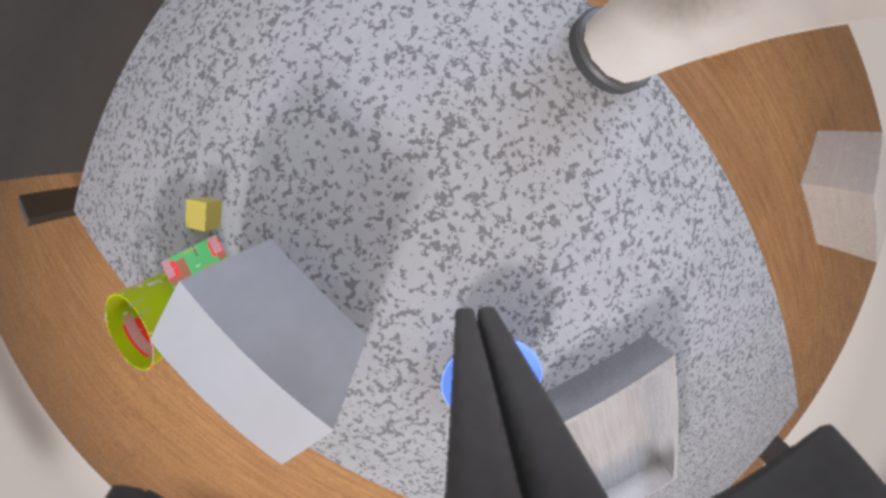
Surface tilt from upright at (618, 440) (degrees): 90
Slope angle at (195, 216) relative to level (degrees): 0
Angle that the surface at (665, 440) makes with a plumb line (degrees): 2
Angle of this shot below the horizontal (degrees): 77
